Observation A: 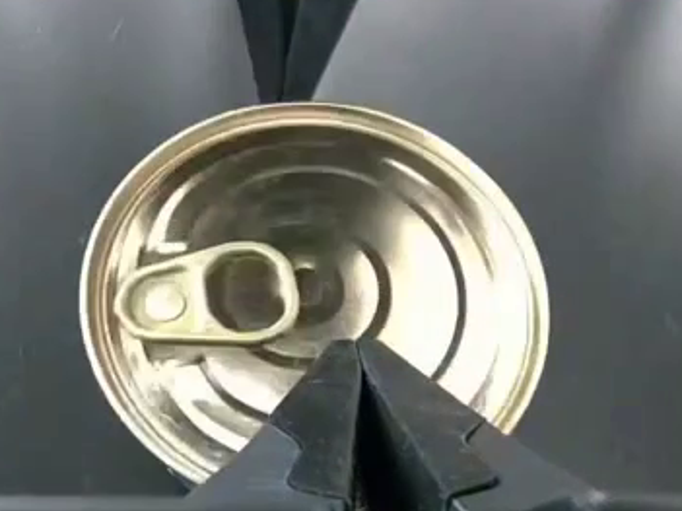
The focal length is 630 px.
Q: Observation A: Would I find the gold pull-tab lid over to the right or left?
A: Left.
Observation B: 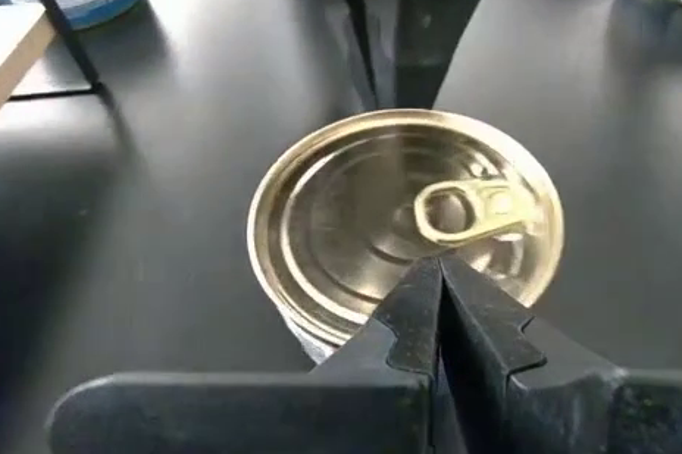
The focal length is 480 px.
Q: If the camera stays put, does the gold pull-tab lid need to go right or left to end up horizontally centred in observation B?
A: Left.
